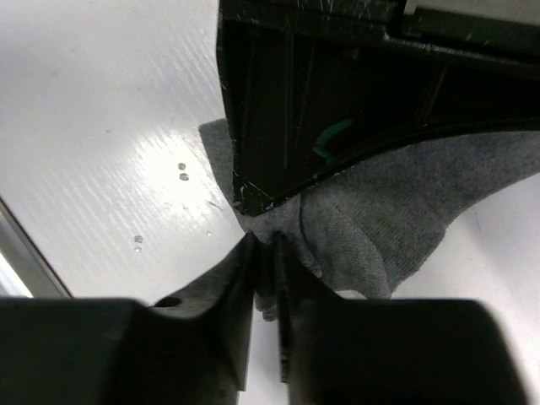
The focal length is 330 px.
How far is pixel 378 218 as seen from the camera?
14.8 cm

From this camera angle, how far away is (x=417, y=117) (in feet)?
0.272

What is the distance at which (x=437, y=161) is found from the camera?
0.147m

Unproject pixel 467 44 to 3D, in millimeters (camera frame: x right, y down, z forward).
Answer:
(37, -30, 63)

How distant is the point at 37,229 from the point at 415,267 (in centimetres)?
18.3

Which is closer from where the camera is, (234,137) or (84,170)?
(234,137)

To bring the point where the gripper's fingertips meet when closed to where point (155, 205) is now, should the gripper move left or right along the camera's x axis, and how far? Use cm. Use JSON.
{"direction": "left", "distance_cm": 5.5}

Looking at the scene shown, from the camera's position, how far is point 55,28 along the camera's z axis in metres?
0.159

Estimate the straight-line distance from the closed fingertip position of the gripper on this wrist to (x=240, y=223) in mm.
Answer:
14

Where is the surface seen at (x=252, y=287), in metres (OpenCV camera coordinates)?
(-0.010, 0.035, 0.133)

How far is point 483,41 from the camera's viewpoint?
6.2 centimetres

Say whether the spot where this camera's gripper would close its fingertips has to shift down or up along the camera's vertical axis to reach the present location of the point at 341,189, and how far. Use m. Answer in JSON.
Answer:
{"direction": "up", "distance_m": 0.024}

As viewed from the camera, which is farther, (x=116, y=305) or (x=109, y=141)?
(x=109, y=141)

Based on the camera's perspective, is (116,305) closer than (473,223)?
Yes

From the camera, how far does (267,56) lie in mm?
93

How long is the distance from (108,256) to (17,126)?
79 millimetres

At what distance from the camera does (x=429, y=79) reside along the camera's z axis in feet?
0.252

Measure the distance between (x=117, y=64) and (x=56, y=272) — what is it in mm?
108

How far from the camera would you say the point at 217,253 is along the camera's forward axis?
0.165 metres

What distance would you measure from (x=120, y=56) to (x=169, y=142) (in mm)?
48

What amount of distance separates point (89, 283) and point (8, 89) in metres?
0.104

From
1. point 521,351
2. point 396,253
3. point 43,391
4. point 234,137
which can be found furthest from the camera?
point 521,351

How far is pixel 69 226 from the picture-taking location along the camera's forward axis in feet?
0.542

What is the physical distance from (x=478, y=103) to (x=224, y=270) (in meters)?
0.079

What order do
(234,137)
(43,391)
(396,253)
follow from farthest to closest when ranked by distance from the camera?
(396,253) > (234,137) > (43,391)

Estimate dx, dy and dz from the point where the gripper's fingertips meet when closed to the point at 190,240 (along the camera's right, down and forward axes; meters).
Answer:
(-0.038, 0.001, 0.015)

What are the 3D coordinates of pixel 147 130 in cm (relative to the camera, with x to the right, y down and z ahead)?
(-6.3, -3.5, 16.2)
